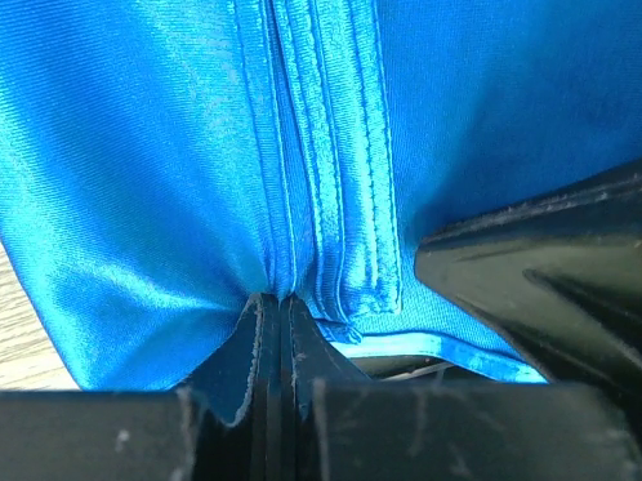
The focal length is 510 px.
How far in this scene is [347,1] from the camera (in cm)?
10.6

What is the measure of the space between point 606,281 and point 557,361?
1.16 inches

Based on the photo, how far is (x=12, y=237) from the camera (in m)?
0.114

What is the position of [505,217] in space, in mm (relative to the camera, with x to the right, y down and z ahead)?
(44, -6, 123)

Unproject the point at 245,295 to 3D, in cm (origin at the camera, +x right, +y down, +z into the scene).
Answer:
(-2.2, 1.6, 14.5)

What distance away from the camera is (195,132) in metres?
0.117

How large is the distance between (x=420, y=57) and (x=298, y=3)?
0.031 metres

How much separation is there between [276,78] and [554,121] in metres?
0.072

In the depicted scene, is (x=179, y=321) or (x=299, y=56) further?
(x=179, y=321)

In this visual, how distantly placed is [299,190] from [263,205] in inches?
0.40

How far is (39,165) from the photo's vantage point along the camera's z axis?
0.348 ft

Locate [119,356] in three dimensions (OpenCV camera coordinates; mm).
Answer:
(-57, 33, 138)

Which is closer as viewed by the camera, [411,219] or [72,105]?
[72,105]

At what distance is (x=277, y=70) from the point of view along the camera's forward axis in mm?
112

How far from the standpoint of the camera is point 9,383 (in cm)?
15.4

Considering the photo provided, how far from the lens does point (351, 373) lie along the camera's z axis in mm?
89

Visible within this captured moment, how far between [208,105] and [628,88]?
0.340 ft

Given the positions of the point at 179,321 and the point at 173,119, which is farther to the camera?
the point at 179,321

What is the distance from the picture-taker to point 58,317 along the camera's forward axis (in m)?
0.126

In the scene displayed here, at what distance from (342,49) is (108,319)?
0.295ft

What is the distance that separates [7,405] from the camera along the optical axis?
3.2 cm
